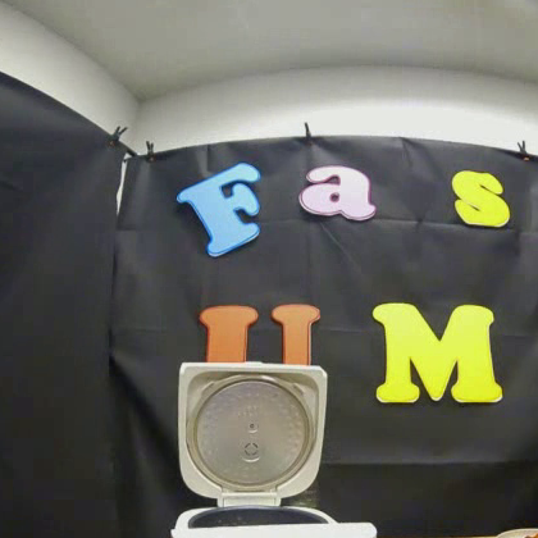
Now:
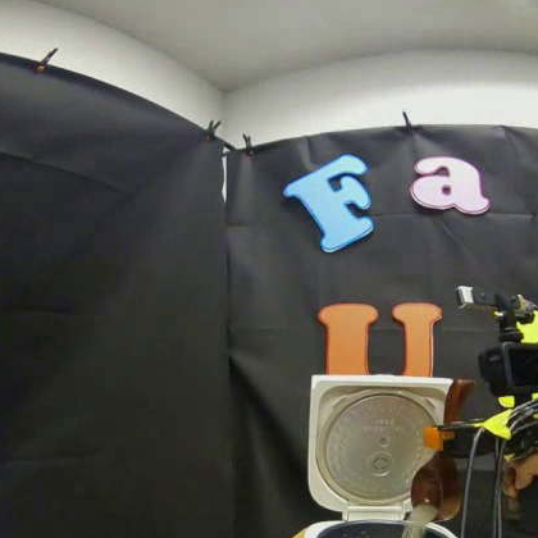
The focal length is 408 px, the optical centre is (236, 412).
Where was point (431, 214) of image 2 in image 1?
[316, 220]
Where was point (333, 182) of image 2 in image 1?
[226, 189]
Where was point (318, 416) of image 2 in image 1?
[187, 402]
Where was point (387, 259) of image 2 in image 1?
[270, 263]
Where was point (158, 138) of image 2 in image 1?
[65, 141]
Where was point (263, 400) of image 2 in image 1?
[144, 400]
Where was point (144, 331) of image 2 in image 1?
[27, 328]
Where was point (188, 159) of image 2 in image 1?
[90, 163]
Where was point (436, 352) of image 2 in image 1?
[313, 351]
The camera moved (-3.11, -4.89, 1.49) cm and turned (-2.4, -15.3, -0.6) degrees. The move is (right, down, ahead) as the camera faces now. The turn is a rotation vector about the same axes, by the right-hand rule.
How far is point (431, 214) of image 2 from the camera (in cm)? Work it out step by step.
In image 1: (316, 220)
Lens distortion: too large to triangulate
Depth ≈ 93.6 cm
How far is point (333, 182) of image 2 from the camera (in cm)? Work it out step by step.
In image 1: (226, 189)
Lens distortion: too large to triangulate
Depth ≈ 104.0 cm
